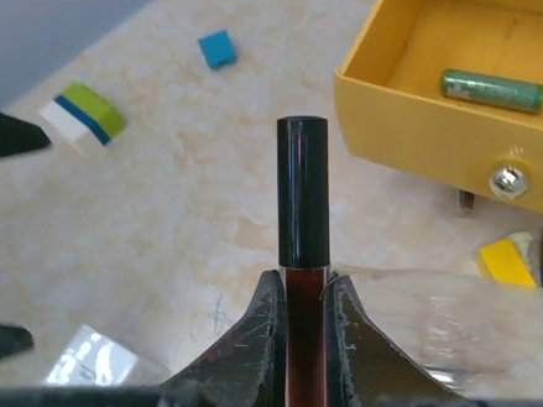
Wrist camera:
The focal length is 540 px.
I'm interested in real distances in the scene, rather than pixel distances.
* **est. distance the point at column 345, row 186 to the point at column 270, row 380:** 39.9 cm
* **line length the point at column 22, row 233 to the point at column 418, row 31:** 39.8 cm
* **the point at column 22, row 233 depth value:** 52.4 cm
* **viewer distance to the point at column 348, row 113:** 32.6 cm
* **the point at column 542, row 173 z-depth:** 28.3 cm
* **camera-to-point at column 270, row 380 distance:** 7.7 cm
* **lens-to-point at column 418, row 31 distance:** 40.4 cm
* **farther from camera (the point at column 345, row 186 vs the point at column 56, row 67):** The point at column 56, row 67
